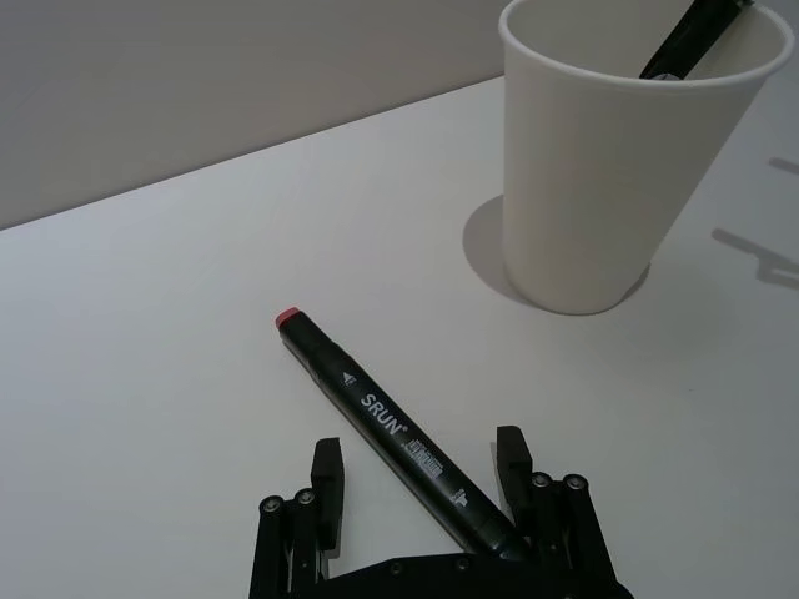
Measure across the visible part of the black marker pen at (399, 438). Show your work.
Actual size ≈ 1.7 cm
Endpoints: (381, 456), (415, 423)
Size in the image = √((415 − 381)² + (456 − 423)²) = 47 px
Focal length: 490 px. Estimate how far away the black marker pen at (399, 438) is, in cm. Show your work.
Depth = focal length × actual size / size in the image = 490 × 1.7 / 47 = 17.7 cm
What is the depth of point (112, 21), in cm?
24.3
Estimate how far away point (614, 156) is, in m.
0.148
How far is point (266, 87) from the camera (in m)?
0.305
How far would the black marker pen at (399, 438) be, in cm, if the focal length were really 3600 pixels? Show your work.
Depth = focal length × actual size / size in the image = 3600 × 1.7 / 47 = 130.2 cm
